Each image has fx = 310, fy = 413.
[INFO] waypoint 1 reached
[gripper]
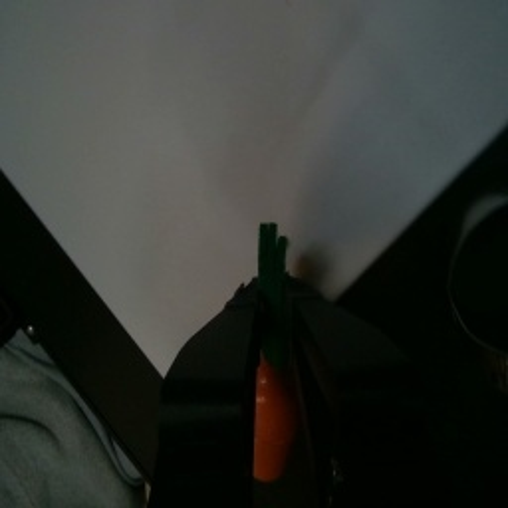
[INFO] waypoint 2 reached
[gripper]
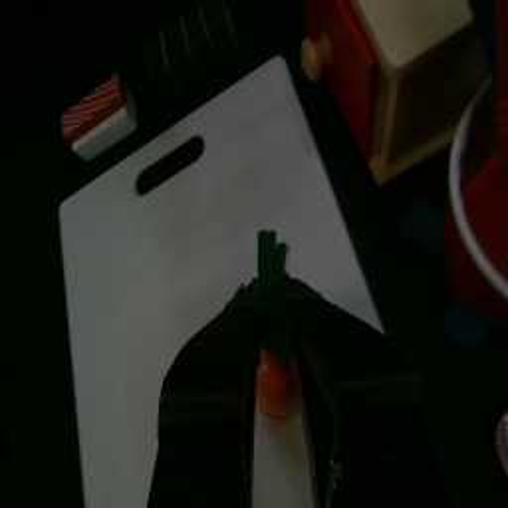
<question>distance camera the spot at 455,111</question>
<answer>Approximately 22.2 centimetres.</answer>
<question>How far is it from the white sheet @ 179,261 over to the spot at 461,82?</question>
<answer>Approximately 24.0 centimetres.</answer>
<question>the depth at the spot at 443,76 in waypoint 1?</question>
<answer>Approximately 12.3 centimetres.</answer>
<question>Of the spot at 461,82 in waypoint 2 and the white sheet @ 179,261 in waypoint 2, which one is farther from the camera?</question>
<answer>The white sheet @ 179,261 in waypoint 2.</answer>
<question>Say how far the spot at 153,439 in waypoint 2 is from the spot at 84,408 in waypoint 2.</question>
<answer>Approximately 7.8 centimetres.</answer>
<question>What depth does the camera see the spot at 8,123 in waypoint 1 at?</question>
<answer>Approximately 22.1 centimetres.</answer>
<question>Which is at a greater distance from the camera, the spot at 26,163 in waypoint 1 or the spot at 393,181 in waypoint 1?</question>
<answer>The spot at 26,163 in waypoint 1.</answer>
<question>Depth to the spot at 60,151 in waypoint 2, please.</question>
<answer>Approximately 37.9 centimetres.</answer>
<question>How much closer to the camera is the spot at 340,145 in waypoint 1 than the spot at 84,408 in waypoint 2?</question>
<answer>14.2 centimetres.</answer>
